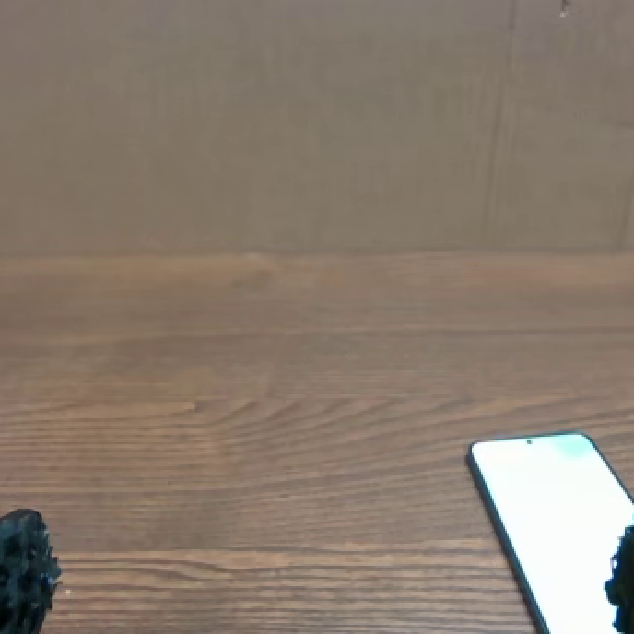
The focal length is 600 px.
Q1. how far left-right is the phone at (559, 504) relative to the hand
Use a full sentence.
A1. Compared with the fingertips, the phone at (559, 504) sits off to the side by 11.4 cm right.

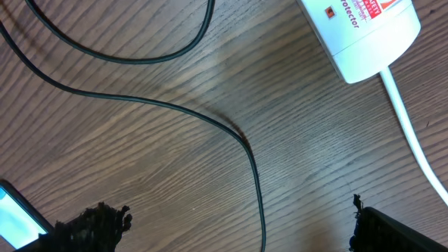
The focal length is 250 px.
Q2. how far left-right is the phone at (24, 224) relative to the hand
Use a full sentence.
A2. Compared with the fingertips, the phone at (24, 224) sits off to the side by 28.9 cm left.

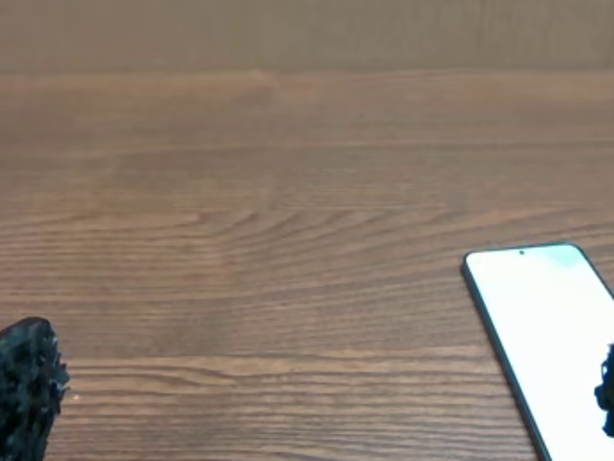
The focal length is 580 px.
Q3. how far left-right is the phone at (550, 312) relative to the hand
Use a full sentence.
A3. Compared with the fingertips, the phone at (550, 312) sits off to the side by 11.4 cm right.

